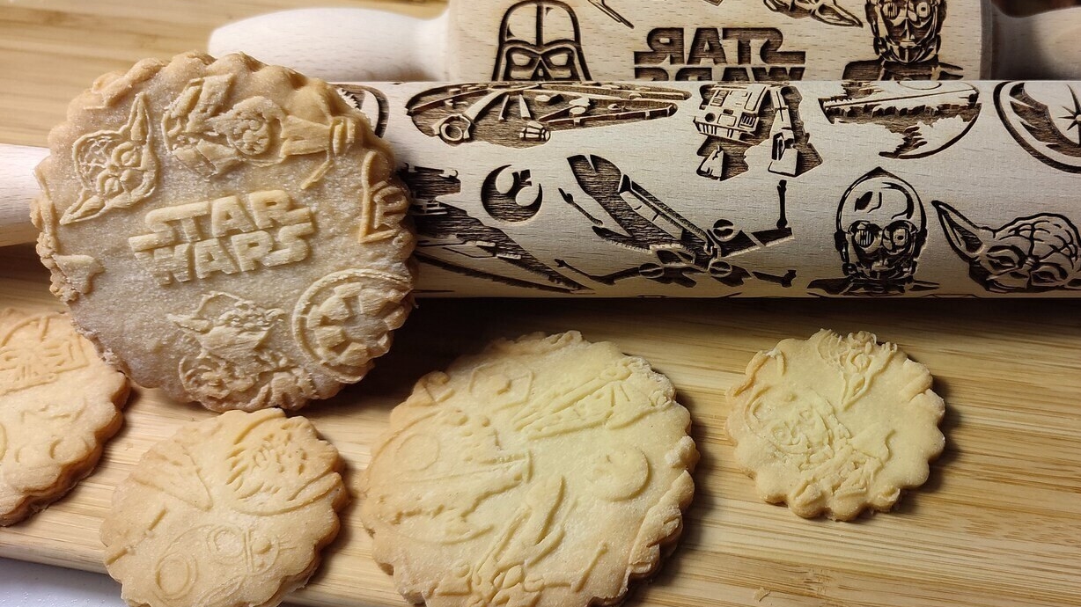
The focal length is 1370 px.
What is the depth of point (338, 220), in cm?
32.8
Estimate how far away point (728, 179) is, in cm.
33.3
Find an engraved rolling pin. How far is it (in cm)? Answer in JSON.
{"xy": [732, 21], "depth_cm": 36.6}
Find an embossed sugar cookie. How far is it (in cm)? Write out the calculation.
Location: (227, 230)
Opposite edges: (56, 127), (392, 337)
Apparent size = √((392 - 56)² + (337 - 127)²) = 396 px
Actual size ≈ 9.5 cm
Depth = focal length · actual size / apparent size = 1370 · 9.5 / 396 = 32.9 cm
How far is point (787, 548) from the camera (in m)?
0.326
